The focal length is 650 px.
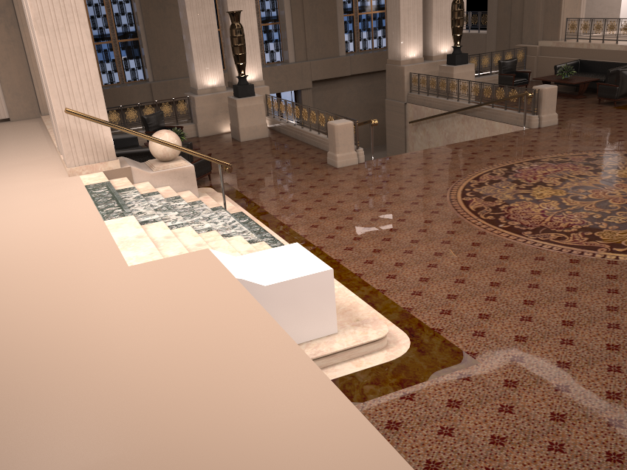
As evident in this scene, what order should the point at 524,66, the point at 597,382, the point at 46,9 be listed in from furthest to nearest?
the point at 524,66 → the point at 46,9 → the point at 597,382

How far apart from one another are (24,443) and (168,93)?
19.9 metres

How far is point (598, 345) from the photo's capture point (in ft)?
19.2

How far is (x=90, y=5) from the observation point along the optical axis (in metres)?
21.5

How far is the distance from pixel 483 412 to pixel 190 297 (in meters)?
2.50

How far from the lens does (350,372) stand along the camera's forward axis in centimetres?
574

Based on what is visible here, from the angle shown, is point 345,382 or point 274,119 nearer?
point 345,382

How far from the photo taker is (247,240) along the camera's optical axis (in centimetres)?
825

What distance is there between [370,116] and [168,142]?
18.1 m

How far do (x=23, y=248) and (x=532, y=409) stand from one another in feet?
16.8

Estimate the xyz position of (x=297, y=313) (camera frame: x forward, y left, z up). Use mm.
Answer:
(5893, 142, -715)

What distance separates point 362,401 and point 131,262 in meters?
2.50

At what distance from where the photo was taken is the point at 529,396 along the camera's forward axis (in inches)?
205

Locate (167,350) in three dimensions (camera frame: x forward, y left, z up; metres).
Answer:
(4.41, 1.01, -0.79)

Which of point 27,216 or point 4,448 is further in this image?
point 27,216

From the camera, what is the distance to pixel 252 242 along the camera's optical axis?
8190 mm

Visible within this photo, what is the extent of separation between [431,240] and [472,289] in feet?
5.19

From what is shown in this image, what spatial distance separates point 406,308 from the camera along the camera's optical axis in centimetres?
684

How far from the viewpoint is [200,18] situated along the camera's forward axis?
15.9 m

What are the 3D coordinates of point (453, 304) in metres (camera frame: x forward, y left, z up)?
(6.83, -1.47, -0.73)

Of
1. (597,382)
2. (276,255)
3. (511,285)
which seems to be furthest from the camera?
(511,285)

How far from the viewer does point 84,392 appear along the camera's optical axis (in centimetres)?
398
